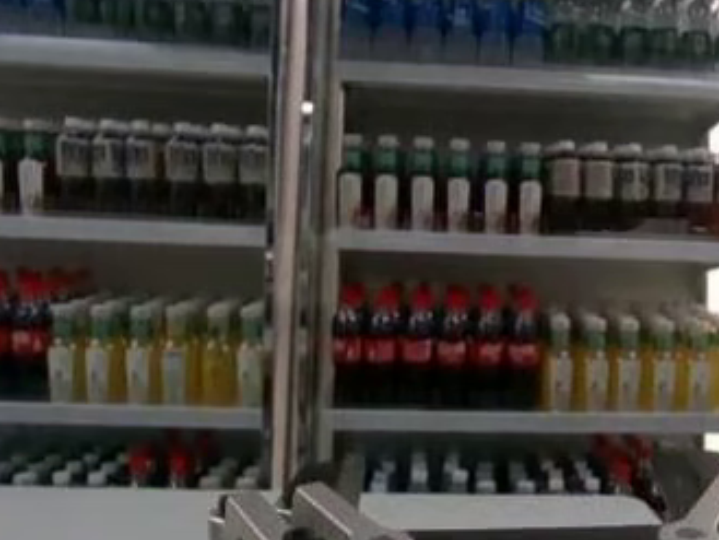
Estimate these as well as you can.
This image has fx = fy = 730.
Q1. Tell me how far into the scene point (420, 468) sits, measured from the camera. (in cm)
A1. Roughly 147.5 centimeters.

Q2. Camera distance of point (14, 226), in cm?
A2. 152.8 centimeters from the camera.

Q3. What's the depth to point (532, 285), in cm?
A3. Roughly 173.8 centimeters from the viewpoint.

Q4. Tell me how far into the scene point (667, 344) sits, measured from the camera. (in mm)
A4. Roughly 1390 millimeters from the viewpoint.

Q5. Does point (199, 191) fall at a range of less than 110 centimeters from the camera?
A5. no

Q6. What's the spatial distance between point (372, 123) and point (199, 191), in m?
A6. ~0.450 meters

